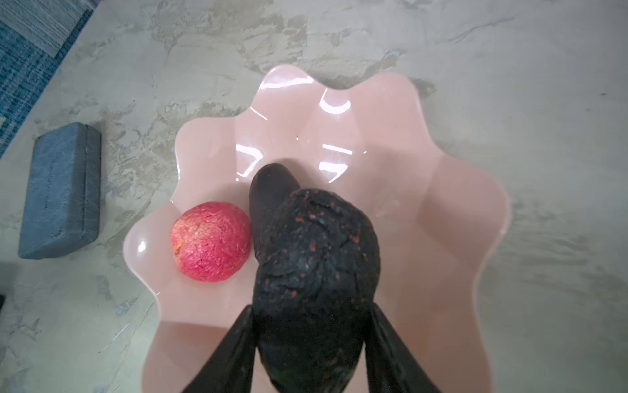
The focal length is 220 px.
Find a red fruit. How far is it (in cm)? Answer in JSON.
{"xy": [210, 233], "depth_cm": 15.3}
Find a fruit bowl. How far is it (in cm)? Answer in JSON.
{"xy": [352, 141], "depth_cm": 19.5}
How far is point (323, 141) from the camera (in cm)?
20.7
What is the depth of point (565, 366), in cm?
14.4
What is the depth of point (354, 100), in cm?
18.0
